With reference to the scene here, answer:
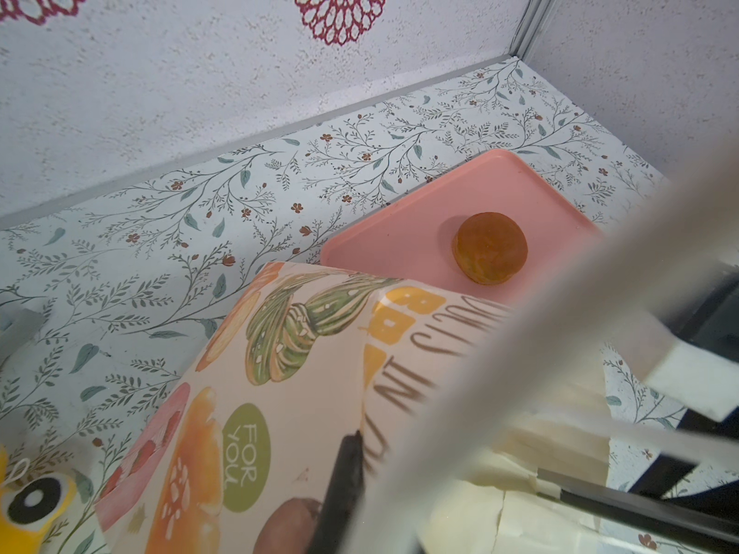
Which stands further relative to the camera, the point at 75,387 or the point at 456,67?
the point at 456,67

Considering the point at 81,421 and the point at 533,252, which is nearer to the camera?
the point at 81,421

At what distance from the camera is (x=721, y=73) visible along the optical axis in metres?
0.509

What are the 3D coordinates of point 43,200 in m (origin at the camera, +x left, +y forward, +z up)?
(0.447, 0.414, 0.099)

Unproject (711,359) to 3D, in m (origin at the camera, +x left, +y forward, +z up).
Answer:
(-0.115, 0.108, -0.026)

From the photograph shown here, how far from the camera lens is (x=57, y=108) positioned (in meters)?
0.363

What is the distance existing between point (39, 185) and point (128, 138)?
5.01 inches

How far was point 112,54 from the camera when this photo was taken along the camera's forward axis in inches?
14.04

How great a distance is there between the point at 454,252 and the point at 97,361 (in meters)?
0.431

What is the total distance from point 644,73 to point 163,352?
88.6 cm

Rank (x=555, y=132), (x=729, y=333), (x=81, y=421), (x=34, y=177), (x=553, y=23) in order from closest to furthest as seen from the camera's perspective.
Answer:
(x=729, y=333)
(x=81, y=421)
(x=34, y=177)
(x=555, y=132)
(x=553, y=23)

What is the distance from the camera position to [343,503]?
0.226ft

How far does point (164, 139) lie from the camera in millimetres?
459

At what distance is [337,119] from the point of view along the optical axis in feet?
1.770

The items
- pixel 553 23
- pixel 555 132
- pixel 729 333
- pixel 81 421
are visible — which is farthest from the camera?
pixel 553 23

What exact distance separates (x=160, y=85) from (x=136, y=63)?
33mm

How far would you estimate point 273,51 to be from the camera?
0.454 m

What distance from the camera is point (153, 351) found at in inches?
13.35

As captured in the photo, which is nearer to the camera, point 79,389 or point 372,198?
point 79,389

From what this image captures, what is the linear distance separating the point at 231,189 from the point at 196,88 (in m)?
0.138

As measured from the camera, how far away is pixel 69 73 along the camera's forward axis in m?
0.346

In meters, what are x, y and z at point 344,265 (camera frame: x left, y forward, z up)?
(0.035, 0.407, 0.015)

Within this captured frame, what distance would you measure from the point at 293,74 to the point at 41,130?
1.100 ft
